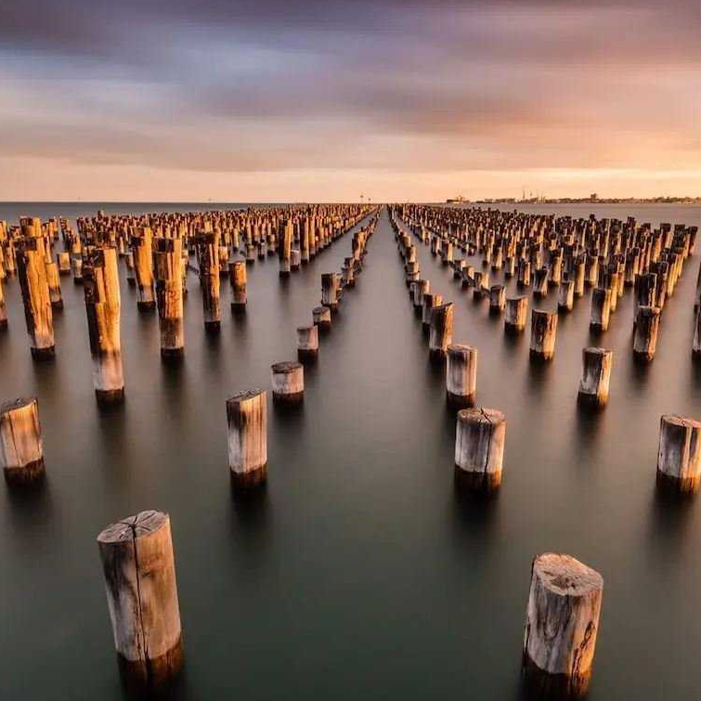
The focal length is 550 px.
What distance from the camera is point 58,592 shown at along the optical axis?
4.30 metres

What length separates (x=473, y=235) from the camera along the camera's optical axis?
32860 millimetres

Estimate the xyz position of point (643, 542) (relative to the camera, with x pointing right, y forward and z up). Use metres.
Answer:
(2.61, 4.83, -1.71)

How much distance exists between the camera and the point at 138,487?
19.2 ft

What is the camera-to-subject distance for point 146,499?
560 cm

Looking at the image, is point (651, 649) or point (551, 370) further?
point (551, 370)

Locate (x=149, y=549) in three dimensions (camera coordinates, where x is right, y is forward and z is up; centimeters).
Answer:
(-103, 281, -101)

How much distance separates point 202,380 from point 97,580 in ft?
16.5

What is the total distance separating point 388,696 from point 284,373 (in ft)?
15.1

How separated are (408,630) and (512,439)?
3.64 metres

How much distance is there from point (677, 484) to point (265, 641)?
13.7 feet

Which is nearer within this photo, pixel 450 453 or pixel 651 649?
pixel 651 649

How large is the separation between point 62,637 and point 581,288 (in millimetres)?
15447

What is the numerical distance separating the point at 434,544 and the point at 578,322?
9.77m

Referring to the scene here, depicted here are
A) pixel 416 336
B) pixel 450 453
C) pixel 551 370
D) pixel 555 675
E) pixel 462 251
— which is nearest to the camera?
pixel 555 675

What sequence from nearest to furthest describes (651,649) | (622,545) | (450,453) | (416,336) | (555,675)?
(555,675), (651,649), (622,545), (450,453), (416,336)

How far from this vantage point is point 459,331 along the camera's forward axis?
12.6 metres

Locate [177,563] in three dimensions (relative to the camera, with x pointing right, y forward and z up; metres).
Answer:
(-1.43, 4.55, -1.76)

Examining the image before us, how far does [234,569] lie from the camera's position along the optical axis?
178 inches

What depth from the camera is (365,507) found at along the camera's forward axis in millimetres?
5435

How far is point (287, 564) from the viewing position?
15.0ft

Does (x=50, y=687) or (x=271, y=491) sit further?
(x=271, y=491)

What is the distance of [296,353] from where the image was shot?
10838 mm
